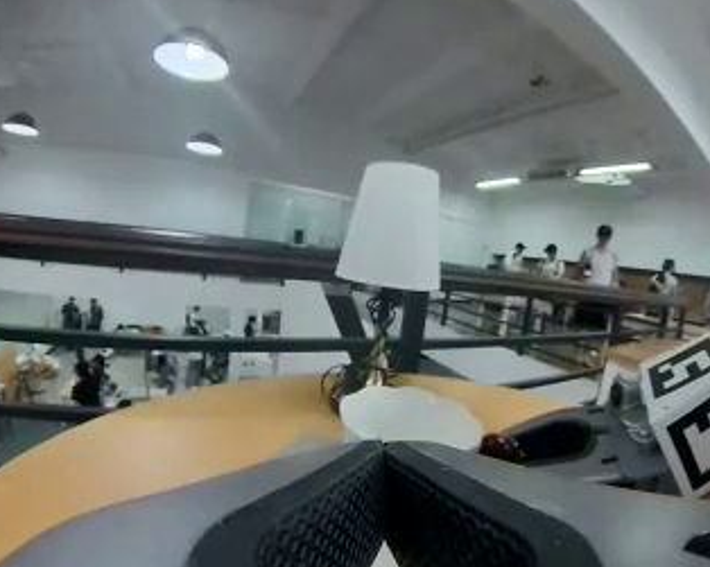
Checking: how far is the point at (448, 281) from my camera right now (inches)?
36.7 inches.
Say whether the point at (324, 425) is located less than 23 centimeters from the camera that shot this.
No.
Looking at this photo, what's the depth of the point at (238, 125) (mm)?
5078 millimeters.
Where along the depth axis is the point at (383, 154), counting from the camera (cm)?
628.1 centimeters.
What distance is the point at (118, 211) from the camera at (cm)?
481.0 centimeters.
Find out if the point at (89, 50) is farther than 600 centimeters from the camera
No.
